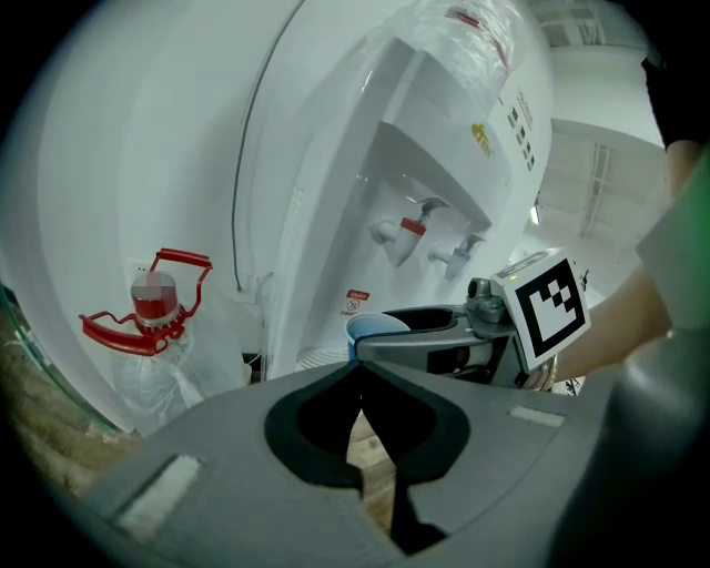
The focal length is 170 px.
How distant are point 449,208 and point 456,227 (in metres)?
0.045

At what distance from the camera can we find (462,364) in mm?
110

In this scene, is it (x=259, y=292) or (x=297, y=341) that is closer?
(x=297, y=341)

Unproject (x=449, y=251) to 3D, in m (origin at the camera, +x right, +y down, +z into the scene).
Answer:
(0.151, -0.051, 0.251)

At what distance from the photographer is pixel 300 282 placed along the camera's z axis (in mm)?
151

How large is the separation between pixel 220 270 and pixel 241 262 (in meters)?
0.058

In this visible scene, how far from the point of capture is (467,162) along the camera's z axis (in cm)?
14.3

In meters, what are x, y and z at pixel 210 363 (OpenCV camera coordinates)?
(-0.217, 0.120, 0.187)

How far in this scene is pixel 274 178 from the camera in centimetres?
29.8

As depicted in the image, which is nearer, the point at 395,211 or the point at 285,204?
the point at 395,211

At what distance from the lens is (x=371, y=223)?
0.590ft

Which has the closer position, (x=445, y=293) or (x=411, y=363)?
(x=411, y=363)

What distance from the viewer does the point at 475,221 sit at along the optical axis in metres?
0.219

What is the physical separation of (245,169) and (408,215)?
0.331 m

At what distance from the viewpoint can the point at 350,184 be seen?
122 millimetres

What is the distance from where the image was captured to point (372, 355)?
12.3cm

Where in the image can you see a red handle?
(124, 338)

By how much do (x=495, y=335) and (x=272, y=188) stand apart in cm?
42.2
